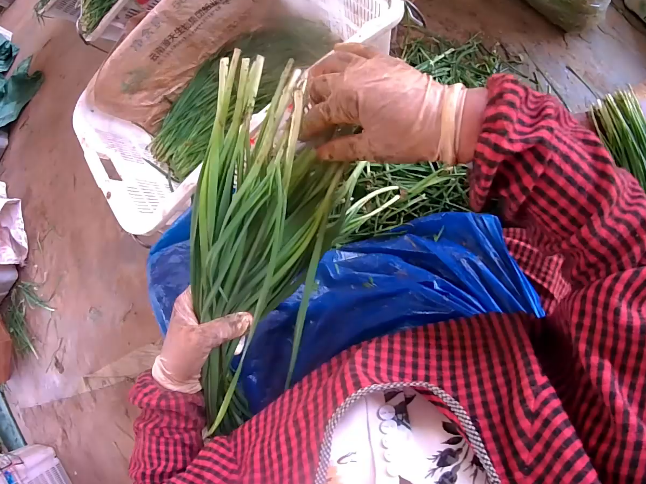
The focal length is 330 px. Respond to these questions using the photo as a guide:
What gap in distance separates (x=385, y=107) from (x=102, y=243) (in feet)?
3.782

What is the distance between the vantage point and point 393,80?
0.697 ft

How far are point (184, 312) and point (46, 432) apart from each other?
6.080ft

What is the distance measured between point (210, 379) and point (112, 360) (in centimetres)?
96.0

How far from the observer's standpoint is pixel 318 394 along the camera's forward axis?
0.244 m

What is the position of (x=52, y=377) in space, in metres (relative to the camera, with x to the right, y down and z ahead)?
(-1.312, 0.608, 1.093)

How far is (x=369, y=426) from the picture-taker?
22.2 cm

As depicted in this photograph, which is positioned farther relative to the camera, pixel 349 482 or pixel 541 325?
pixel 541 325

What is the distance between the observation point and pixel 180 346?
0.287m

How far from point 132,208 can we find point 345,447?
0.590 m

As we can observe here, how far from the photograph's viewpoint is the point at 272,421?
0.844ft

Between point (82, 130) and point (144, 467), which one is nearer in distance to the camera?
point (144, 467)

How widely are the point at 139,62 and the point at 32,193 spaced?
3.490 ft

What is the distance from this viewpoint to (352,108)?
0.219 m

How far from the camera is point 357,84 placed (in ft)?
0.704

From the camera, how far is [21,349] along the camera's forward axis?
1.157 meters

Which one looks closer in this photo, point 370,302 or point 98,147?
point 370,302

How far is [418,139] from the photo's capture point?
0.207 metres

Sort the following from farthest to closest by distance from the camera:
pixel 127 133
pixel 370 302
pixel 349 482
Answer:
pixel 127 133 > pixel 370 302 > pixel 349 482

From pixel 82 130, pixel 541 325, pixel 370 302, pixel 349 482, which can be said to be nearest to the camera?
pixel 349 482

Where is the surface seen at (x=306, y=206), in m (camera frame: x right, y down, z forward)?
(-0.014, -0.031, 0.289)

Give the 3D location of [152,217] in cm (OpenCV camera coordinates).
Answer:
(-33.3, -5.4, 58.9)

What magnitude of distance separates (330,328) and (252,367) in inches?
4.63
